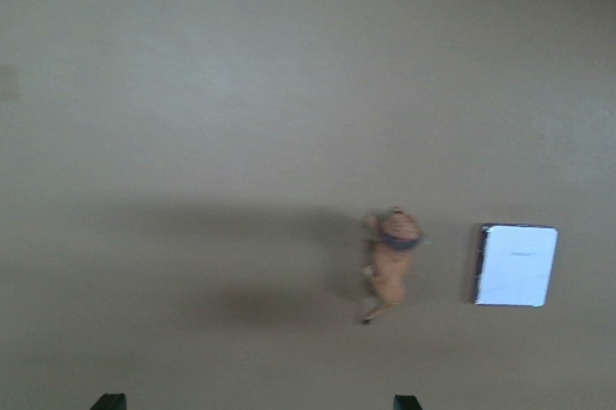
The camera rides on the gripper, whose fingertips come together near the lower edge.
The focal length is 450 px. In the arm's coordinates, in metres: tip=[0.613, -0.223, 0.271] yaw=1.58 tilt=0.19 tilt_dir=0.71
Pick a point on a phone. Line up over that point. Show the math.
Phone: at (515, 252)
Where the gripper would land: (241, 233)
Offset right in the picture ≈ 0.275 m
Offset up in the picture ≈ -0.032 m
Picture right, in the arm's axes = (cos(yaw), sin(yaw)) = (cos(1.58), sin(1.58)) = (-0.009, 1.000)
Picture up, in the arm's axes = (-sin(yaw), cos(yaw)) = (-1.000, -0.009)
Move = offset right × picture right + offset up × picture up = 0.275 × (-0.009, 1.000) + (-0.032) × (-1.000, -0.009) = (0.030, 0.275) m
New position = tip + move = (0.613, -0.223) + (0.030, 0.275) = (0.643, 0.052) m
Length of the move = √(0.030² + 0.275²) = 0.277 m
Already lined up (within 0.02 m)? 0.277 ≥ 0.02, so no
